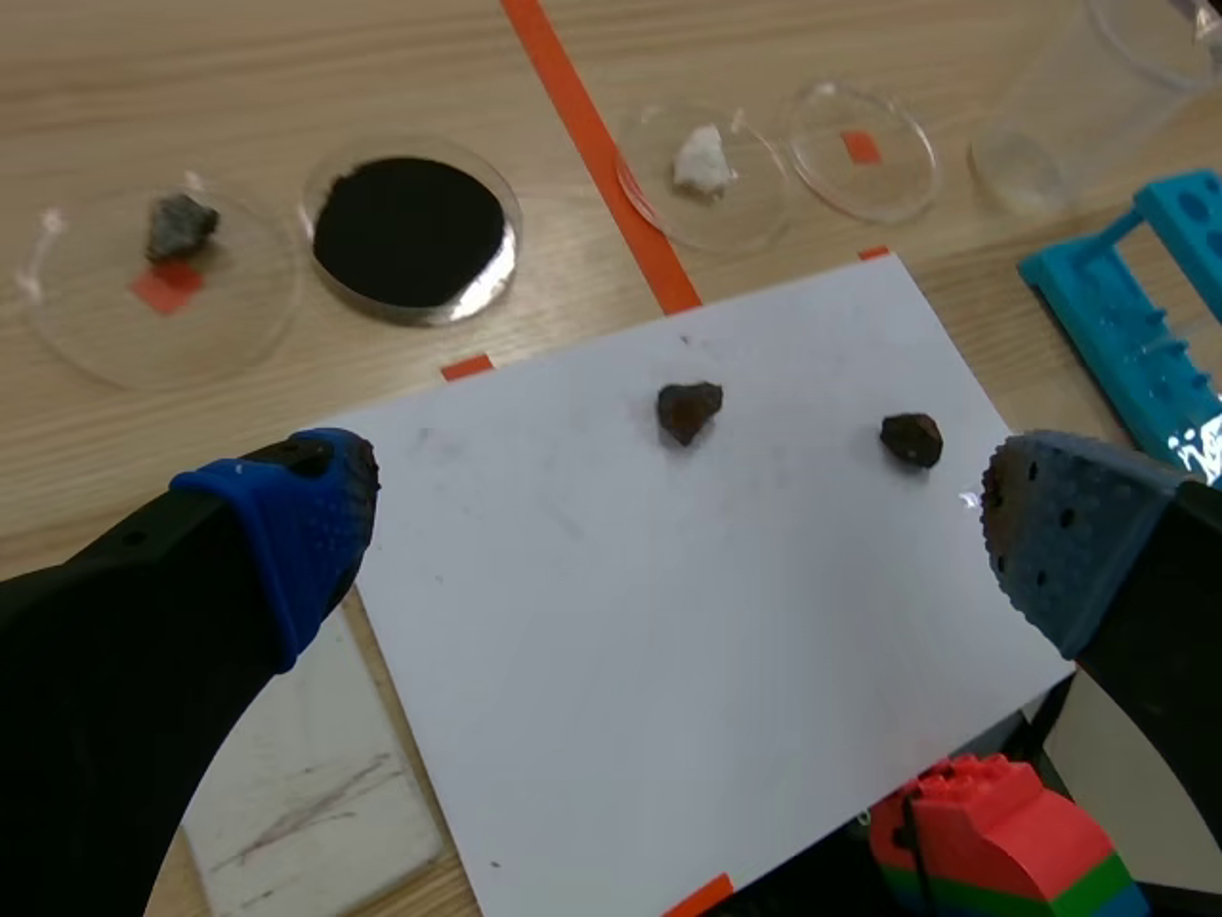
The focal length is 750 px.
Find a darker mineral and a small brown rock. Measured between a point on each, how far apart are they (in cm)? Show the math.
Darker mineral: pixel (184, 224), depth ≈ 26.8 cm
Small brown rock: pixel (909, 434), depth ≈ 32.0 cm
Gap in the image plane ≈ 29.0 cm
Depth gap = 32.0 - 26.8 = 5.2 cm
Total distance = √(gap in the image plane² + depth gap²) = √(29.0² + 5.2²) = 29.5 cm
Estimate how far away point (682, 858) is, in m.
0.25
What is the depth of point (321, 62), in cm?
33.3
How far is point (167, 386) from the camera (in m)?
0.26
